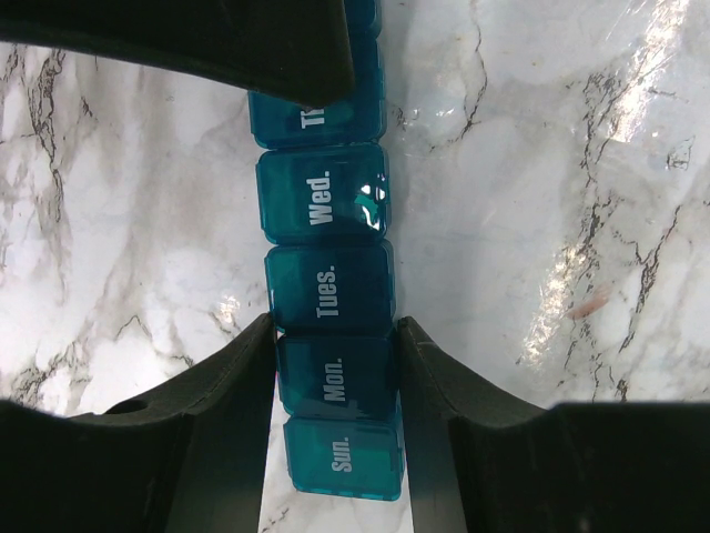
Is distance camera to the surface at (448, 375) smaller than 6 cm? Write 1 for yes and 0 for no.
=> 0
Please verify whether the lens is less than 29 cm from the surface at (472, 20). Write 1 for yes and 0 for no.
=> 1
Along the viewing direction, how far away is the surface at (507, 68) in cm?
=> 13.2
